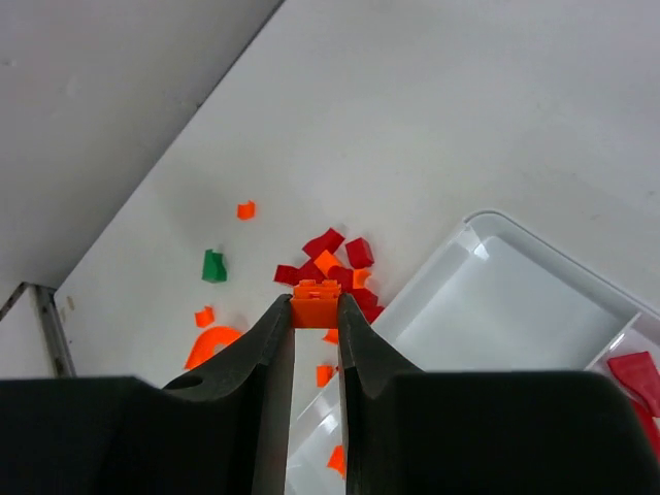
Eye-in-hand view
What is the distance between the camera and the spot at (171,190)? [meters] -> Around 0.506 meters.
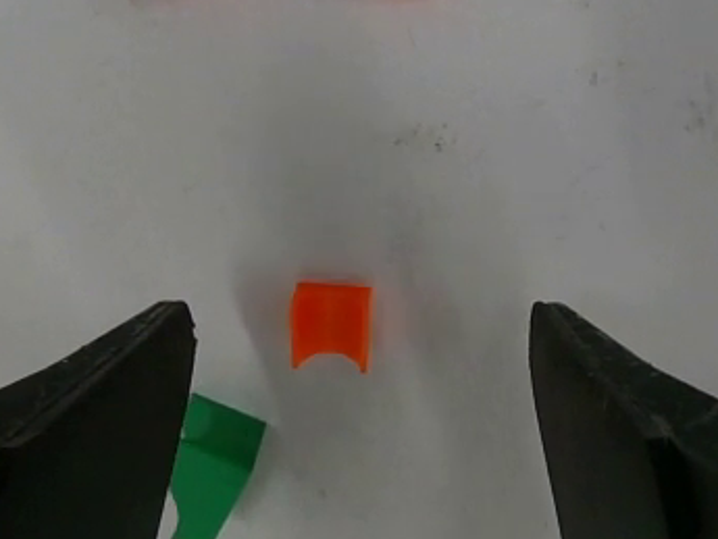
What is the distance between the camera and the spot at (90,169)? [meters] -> Around 0.161 meters.
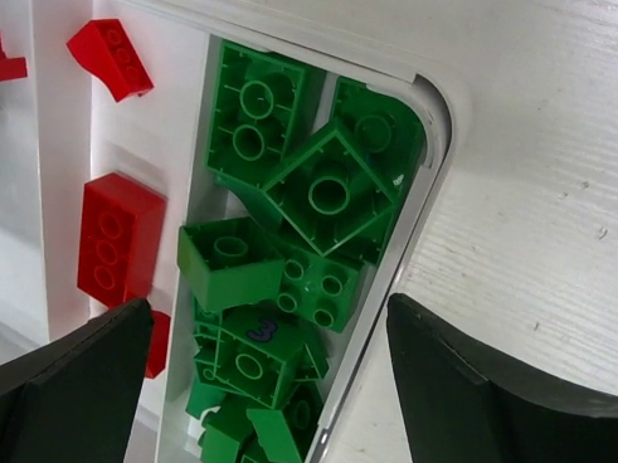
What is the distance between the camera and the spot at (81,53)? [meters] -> Around 0.200 meters.
